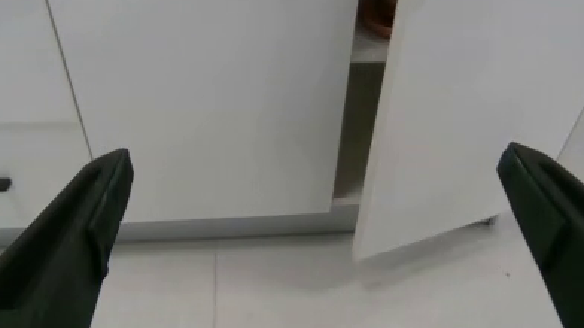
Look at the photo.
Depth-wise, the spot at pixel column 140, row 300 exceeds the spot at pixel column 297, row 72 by 5.6 in.
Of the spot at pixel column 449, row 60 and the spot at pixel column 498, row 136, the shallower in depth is the spot at pixel column 449, row 60.
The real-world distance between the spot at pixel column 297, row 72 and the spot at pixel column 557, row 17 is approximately 14.2 in.
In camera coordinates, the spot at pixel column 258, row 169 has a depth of 31.2 in.
